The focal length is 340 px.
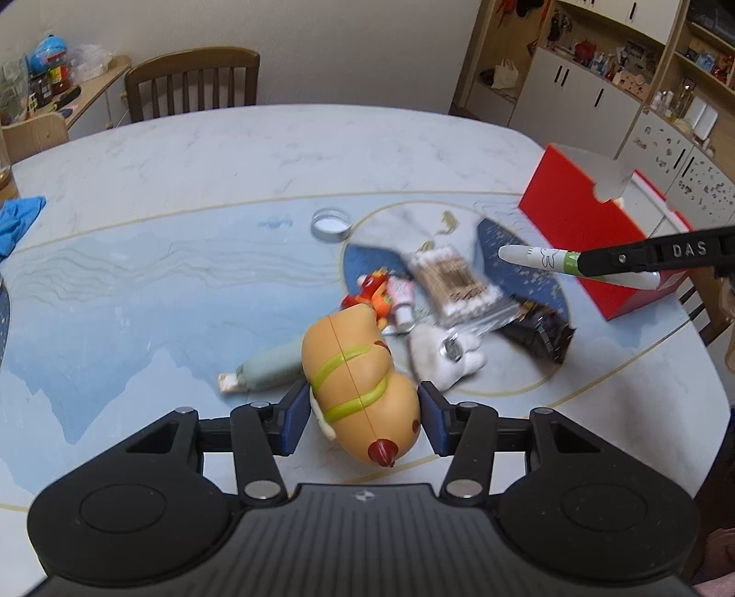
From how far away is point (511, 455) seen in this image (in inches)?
8.76

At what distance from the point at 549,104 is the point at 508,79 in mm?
626

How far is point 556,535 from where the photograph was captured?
4.2 cm

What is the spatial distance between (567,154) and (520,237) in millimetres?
150

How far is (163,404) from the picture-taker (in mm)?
205

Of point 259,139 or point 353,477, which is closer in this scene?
point 353,477

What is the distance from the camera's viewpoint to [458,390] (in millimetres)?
252

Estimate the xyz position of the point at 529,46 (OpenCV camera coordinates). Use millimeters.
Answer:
(1311, -2058, 1902)

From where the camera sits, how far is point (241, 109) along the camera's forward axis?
0.515m

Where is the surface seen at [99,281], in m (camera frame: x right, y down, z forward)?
(-0.251, -0.023, 0.255)

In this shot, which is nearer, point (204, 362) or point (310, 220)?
point (204, 362)

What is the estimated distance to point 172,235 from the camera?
0.997 ft

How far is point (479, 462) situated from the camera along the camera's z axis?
0.070 m

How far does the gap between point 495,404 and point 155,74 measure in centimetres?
123.9

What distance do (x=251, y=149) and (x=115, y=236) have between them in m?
0.226

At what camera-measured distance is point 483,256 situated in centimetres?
35.8

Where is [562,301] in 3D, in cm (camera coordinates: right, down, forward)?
(22.0, -0.5, 33.8)

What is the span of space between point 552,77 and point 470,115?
101.4 cm

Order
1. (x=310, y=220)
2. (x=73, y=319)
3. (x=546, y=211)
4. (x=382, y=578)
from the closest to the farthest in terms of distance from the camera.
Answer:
(x=382, y=578), (x=73, y=319), (x=310, y=220), (x=546, y=211)

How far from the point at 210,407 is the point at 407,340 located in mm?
158

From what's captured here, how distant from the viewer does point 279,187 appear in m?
0.376

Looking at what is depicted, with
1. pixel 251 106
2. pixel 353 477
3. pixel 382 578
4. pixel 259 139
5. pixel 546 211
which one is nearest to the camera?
pixel 382 578

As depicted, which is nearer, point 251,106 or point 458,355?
point 458,355
